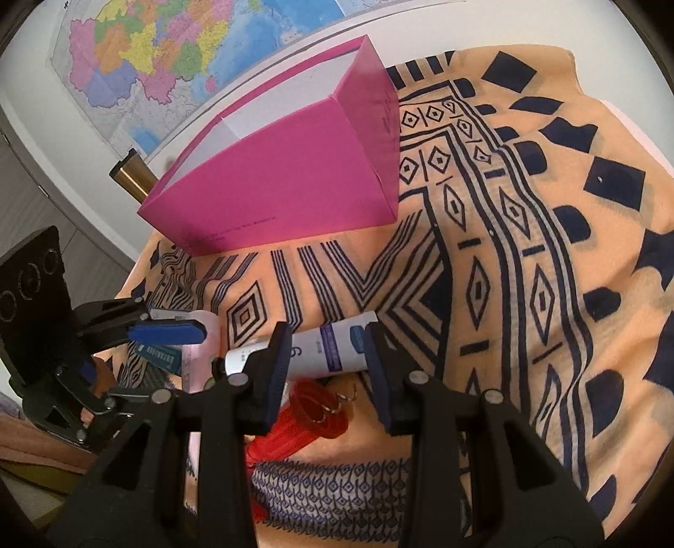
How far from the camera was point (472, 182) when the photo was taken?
6.27 inches

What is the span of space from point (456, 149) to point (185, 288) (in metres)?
0.33

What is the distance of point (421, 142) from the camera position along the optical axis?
23.0cm

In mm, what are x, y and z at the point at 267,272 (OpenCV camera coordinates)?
(-53, 7, 227)

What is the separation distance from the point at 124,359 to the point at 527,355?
452mm

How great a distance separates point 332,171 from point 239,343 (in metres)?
0.15

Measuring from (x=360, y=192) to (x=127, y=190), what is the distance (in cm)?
54.2

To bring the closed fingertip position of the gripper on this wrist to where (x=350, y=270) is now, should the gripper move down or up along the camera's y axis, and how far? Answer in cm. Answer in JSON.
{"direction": "up", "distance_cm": 3.2}

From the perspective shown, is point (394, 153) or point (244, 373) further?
point (394, 153)

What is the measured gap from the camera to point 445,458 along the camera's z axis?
4.3 centimetres

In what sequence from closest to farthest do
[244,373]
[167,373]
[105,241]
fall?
[244,373], [167,373], [105,241]

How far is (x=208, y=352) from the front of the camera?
0.579 ft

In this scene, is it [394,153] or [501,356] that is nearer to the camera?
[501,356]

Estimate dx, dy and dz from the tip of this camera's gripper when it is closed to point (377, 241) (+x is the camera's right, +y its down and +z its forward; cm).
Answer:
(3.6, -5.4, 5.8)

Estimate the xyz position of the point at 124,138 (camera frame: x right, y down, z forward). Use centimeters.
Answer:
(-58.3, -36.5, 50.8)

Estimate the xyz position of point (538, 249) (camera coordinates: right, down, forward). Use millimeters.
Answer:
(126, -9, 117)

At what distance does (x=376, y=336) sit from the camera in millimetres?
104

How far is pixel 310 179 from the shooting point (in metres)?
0.17

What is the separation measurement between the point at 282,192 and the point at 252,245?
94mm

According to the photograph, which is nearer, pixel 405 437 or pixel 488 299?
pixel 405 437

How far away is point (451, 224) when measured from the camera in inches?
6.28

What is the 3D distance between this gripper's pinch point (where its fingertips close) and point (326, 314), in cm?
4.2

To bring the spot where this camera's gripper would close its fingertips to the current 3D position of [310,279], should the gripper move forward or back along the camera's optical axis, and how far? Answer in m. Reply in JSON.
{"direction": "forward", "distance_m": 0.067}

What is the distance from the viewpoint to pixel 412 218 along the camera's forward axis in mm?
179

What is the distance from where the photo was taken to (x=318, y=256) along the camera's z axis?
208mm

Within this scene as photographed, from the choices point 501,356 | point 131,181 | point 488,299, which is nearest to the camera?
point 501,356

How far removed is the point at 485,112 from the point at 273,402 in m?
0.32
